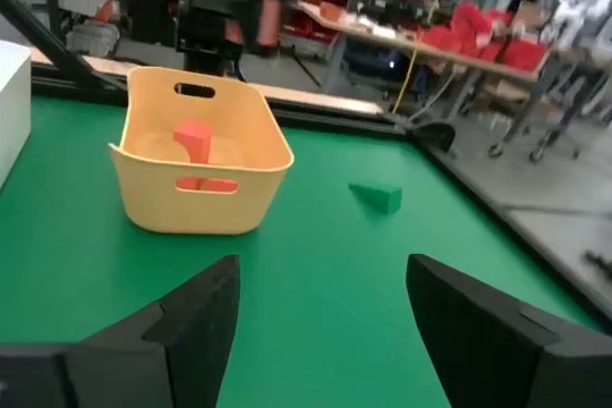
Advance the TCP 20 cm along its approach direction: would it remain short of the lone small green block seen at (377, 195)? Write 1 for yes and 0 for no.
1
Left/right offset of the lone small green block seen at (377, 195) with respect to the end effector?
Just about 9.4 cm to the right.
